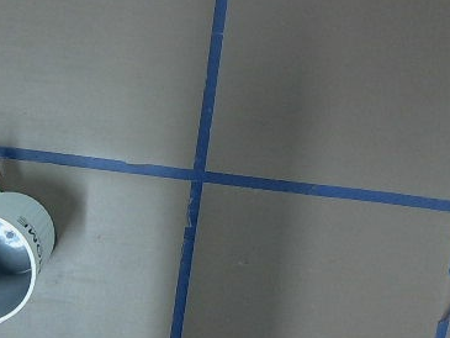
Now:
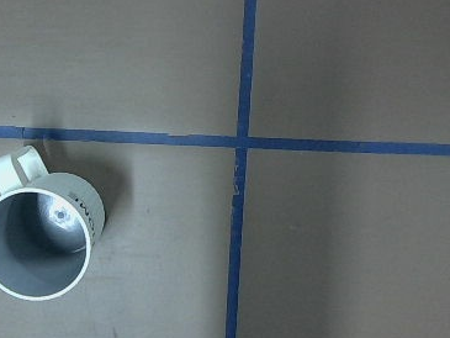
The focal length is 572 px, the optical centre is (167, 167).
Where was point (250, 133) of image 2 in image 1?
[207, 168]
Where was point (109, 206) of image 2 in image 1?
[60, 228]
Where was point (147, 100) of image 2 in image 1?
[106, 126]
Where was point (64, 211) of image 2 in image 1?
[13, 232]
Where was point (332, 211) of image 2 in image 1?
[280, 250]
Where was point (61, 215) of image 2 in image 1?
[9, 235]
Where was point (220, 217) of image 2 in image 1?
[170, 248]
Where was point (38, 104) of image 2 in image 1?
out of view
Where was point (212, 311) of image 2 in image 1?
out of view
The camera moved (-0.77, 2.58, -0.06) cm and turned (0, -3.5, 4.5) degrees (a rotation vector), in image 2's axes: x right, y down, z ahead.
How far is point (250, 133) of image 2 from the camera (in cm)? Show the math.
In image 1: (207, 168)
Lens distortion: small
With the camera's turn undone = (207, 168) rotated by (0, 3.5, -4.5) degrees = (242, 163)
Shift in y = 163 − 133 = 30 px
Pixels from centre = 163 − 167 = -4 px
Depth = (focal length × move down − pixels from centre × move ahead) / shift = (572 × 2.58 − (-4) × (-0.06)) / 30 = (1475.76 − 0.24) / 30 = 1475.52 / 30 = 49.2 cm
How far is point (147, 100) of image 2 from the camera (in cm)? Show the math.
In image 1: (106, 126)
Lens distortion: small
With the camera's turn undone = (106, 126) rotated by (0, 3.5, -4.5) degrees = (138, 130)
Shift in y = 130 − 100 = 30 px
Pixels from centre = 130 − 167 = -37 px
Depth = (focal length × move down − pixels from centre × move ahead) / shift = (572 × 2.58 − (-37) × (-0.06)) / 30 = (1475.76 − 2.22) / 30 = 1473.54 / 30 = 49.1 cm
